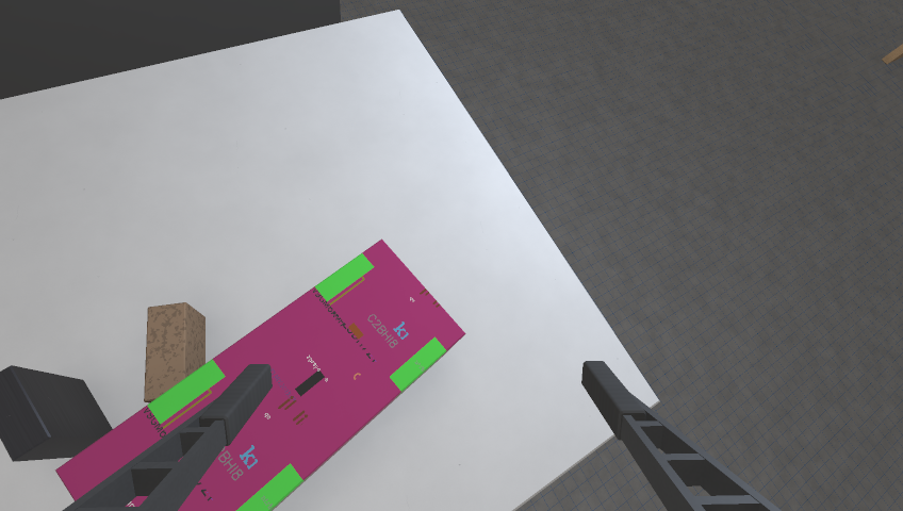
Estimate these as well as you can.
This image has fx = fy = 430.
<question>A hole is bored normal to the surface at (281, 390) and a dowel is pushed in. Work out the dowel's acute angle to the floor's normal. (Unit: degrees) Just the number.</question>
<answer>0</answer>
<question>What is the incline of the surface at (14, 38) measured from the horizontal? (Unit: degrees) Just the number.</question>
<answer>90</answer>
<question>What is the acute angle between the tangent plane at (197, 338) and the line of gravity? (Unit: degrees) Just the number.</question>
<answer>0</answer>
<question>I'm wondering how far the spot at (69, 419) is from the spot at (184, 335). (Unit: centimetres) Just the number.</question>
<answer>7.6</answer>
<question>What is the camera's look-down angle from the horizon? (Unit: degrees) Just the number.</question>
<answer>65</answer>
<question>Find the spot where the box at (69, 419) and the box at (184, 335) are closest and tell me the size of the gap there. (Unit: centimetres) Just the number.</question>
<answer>3.6</answer>
